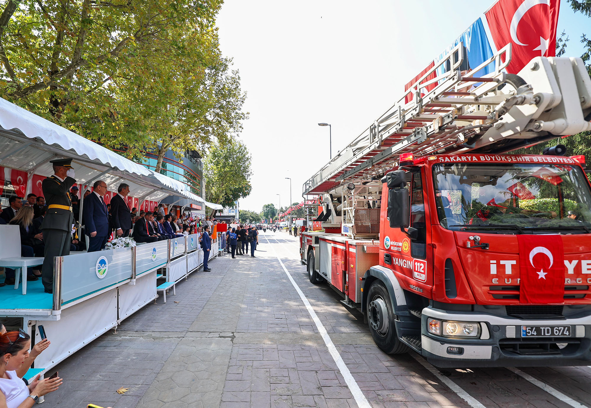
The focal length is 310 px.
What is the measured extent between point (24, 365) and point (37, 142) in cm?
366

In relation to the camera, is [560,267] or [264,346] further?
[264,346]

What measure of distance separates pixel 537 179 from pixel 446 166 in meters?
1.10

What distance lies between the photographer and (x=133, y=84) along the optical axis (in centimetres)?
952

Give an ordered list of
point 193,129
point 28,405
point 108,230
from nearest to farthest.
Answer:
point 28,405
point 108,230
point 193,129

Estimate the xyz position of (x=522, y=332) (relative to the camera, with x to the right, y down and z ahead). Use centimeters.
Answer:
(229, 130, 318)

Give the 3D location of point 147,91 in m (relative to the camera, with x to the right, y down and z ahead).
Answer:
(-4.60, -3.49, 9.76)

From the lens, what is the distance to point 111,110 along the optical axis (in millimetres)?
9047

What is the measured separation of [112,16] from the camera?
27.3 ft

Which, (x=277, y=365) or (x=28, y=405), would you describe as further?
(x=277, y=365)

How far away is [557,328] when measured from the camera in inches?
125

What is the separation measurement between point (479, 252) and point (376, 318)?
6.88 ft

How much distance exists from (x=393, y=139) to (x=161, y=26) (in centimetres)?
773

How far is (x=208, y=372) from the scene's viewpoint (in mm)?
4031

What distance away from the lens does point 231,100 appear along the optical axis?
64.0 feet

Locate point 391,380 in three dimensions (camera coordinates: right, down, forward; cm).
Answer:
(119, 217, 388)

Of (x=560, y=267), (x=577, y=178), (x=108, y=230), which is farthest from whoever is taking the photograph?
(x=108, y=230)

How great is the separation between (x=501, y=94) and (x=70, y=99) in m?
10.00

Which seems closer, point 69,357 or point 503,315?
point 503,315

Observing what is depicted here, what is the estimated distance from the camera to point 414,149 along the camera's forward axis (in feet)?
15.7

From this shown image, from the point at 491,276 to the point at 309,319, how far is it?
394 cm

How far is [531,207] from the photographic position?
3.70 m

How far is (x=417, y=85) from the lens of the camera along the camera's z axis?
443 cm
